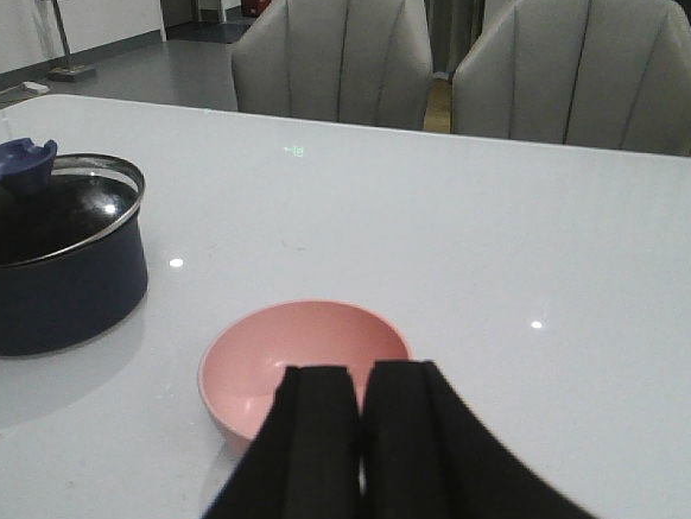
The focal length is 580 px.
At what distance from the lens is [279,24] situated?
1.35 m

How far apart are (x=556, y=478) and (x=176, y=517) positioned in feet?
0.75

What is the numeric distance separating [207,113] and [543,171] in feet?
1.82

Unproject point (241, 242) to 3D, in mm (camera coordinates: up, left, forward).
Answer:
(17, 109, 612)

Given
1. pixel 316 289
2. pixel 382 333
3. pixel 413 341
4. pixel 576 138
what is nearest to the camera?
pixel 382 333

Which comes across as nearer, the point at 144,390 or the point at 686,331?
the point at 144,390

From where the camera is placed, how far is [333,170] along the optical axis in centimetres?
77.6

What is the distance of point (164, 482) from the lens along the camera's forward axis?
363mm

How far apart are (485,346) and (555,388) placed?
0.06 metres

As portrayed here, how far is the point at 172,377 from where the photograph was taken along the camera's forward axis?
0.44 m

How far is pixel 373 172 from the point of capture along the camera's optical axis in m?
0.77

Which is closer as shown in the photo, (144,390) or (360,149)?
(144,390)

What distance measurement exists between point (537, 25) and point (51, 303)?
1085mm

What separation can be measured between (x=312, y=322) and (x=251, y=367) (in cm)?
5.3

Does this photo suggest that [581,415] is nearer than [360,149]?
Yes

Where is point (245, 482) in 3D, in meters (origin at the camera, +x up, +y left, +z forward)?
(-0.029, 0.013, 0.078)

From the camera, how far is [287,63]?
138.3 centimetres

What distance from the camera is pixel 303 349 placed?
41.9 cm

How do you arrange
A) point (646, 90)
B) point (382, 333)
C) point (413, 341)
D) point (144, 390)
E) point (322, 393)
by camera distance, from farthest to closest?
point (646, 90) → point (413, 341) → point (144, 390) → point (382, 333) → point (322, 393)

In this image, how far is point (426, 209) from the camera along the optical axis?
0.68m

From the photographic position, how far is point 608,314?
50.5 cm

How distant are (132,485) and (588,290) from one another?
1.331 ft

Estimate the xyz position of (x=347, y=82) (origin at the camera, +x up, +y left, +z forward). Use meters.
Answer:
(0.422, -0.004, 1.387)
